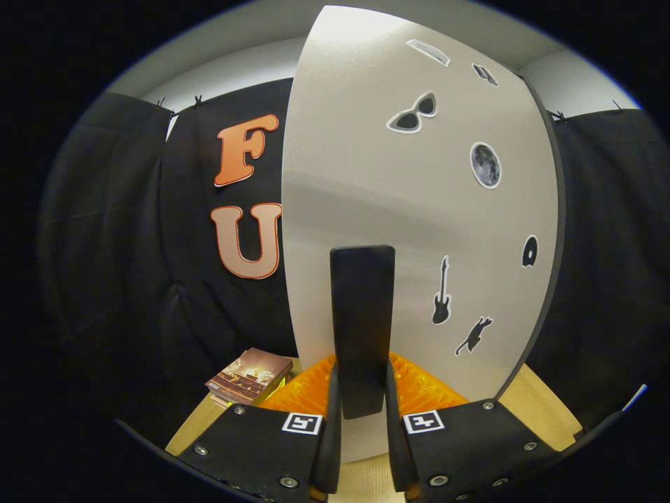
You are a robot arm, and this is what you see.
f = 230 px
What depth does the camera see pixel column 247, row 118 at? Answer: 718 mm
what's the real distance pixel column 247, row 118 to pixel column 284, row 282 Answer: 754 mm
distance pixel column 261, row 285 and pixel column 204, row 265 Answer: 283 mm
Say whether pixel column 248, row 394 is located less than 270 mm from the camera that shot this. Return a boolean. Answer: false
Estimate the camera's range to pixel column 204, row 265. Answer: 828 mm
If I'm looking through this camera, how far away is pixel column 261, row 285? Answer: 793 mm
